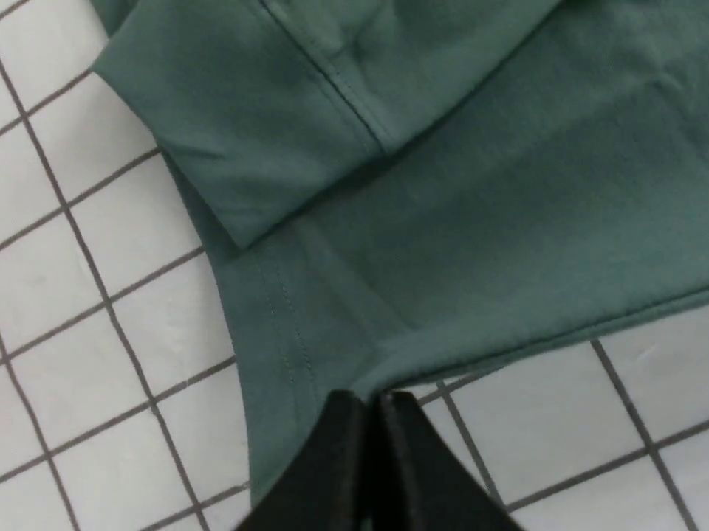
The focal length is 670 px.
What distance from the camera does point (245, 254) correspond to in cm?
22.7

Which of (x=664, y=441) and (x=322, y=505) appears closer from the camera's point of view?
(x=322, y=505)

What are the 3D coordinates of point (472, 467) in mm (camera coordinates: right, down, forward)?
(37, 63, 207)

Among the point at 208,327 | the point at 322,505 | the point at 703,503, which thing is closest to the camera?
the point at 322,505

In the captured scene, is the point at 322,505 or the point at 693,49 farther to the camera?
the point at 693,49

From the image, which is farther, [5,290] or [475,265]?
[5,290]

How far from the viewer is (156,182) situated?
0.784 feet

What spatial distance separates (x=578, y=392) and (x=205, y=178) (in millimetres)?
136

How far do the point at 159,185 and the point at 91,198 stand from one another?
1.08 inches

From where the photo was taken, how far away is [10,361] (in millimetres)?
250

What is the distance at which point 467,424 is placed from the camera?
208mm

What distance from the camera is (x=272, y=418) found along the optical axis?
22.1 cm

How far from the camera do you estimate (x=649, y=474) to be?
7.67 inches

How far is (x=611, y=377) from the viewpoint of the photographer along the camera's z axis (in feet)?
0.651

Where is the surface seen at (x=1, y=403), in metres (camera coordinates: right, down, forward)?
(-0.132, 0.052, 0.250)

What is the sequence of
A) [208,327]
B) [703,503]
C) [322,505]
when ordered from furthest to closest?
[208,327], [703,503], [322,505]

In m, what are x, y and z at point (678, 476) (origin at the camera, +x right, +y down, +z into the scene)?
(0.094, 0.061, 0.193)

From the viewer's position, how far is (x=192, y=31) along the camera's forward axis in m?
0.212

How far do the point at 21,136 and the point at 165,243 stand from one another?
7.3 centimetres

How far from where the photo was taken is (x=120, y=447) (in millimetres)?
237

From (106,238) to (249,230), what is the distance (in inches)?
2.33

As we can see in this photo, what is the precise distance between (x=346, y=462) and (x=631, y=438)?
13.8 cm

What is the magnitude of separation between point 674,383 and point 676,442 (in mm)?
17
